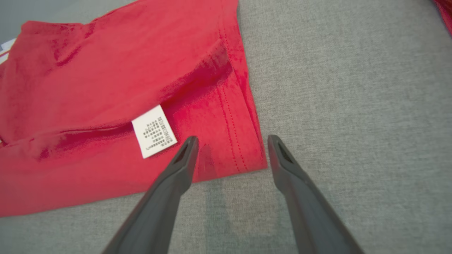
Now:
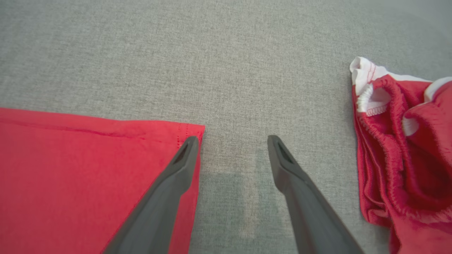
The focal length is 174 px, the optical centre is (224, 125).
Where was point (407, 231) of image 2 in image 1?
out of view
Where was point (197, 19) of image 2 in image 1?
out of view
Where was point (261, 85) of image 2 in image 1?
out of view
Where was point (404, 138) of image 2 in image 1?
out of view
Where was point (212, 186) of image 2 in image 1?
[287, 82]
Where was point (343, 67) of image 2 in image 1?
out of view
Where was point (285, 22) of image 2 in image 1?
out of view
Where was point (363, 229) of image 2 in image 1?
out of view
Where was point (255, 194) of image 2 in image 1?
[334, 80]
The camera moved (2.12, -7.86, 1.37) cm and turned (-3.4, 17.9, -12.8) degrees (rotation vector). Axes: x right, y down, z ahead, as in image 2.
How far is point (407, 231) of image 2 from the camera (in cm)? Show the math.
Match in image 1: out of view, so can't triangulate
Depth ≈ 11.9 cm
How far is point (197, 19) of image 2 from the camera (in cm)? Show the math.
Match in image 1: out of view, so can't triangulate
Depth ≈ 16.8 cm
